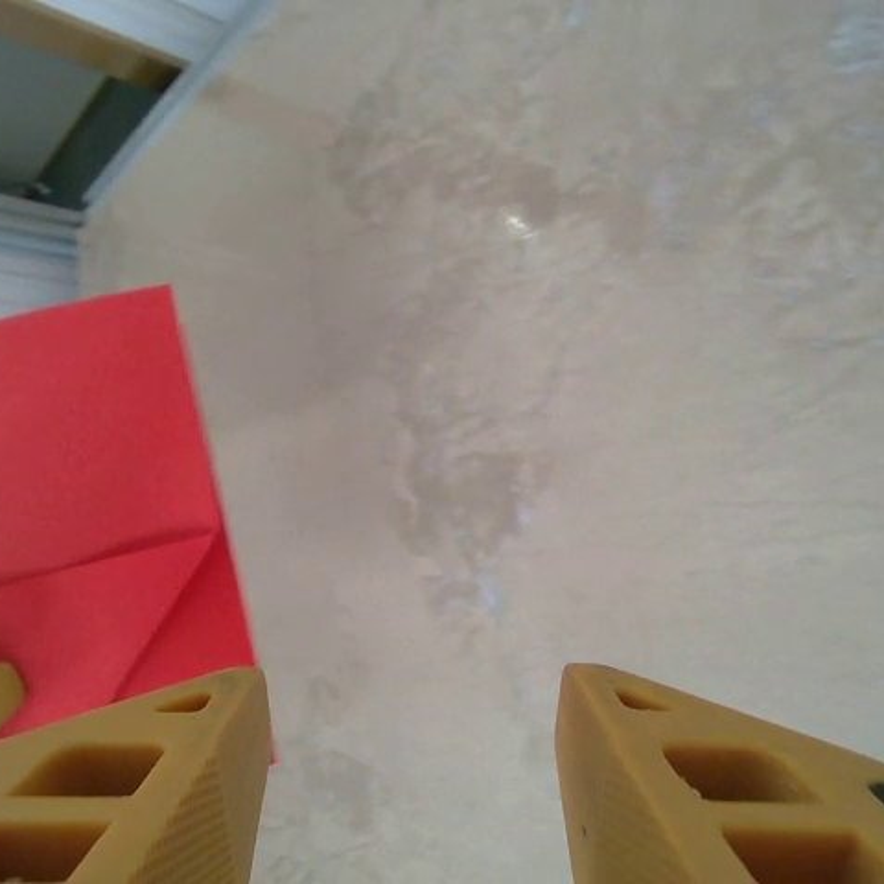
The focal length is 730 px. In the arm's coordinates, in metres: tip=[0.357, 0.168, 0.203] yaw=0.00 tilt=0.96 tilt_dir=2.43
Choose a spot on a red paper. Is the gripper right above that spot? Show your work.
Red paper: pixel (96, 581)
Going straight down, the gripper lands at: (874, 588)
Offset right in the image ~ -0.205 m
Offset up in the image ~ -0.001 m
Image right, in the arm's axes = (cos(yaw), sin(yaw)) = (cos(0.00), sin(0.00)) = (1.000, 0.000)
Image up, in the arm's axes = (-sin(yaw), cos(yaw)) = (0.000, 1.000)
Move = offset right * image right + offset up * image up = -0.205 * (1.000, 0.000) + (-0.001) * (0.000, 1.000) = (-0.205, -0.001) m
Target = tip + move = (0.357, 0.168) + (-0.205, -0.001) = (0.152, 0.167) m
Length of the move = sqrt((-0.205)**2 + (-0.001)**2) = 0.205 m
Lined up (within 0.02 m)? 0.205 >= 0.02, so no
